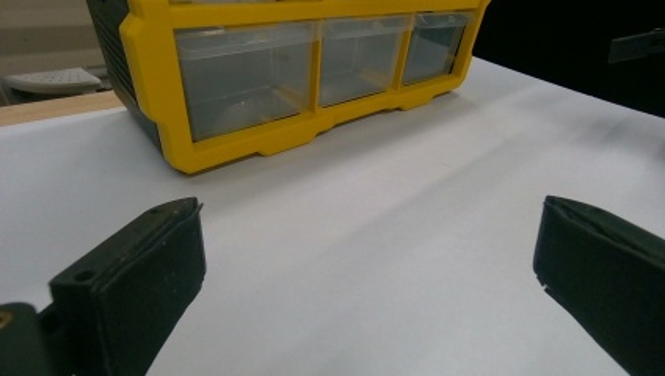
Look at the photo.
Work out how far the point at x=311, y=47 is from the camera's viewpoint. About 282mm
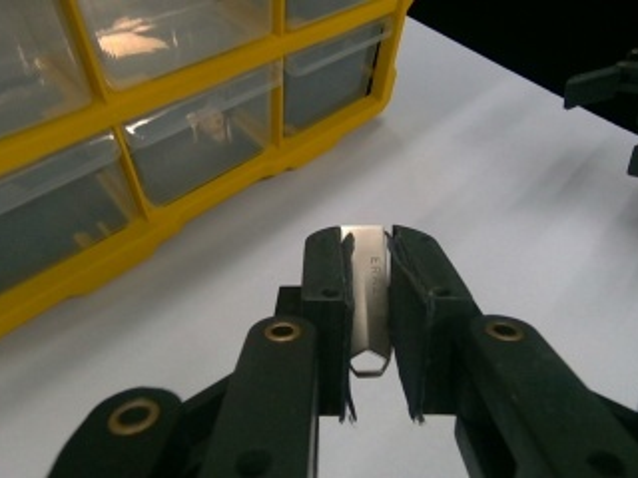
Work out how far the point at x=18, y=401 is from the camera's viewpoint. About 241mm
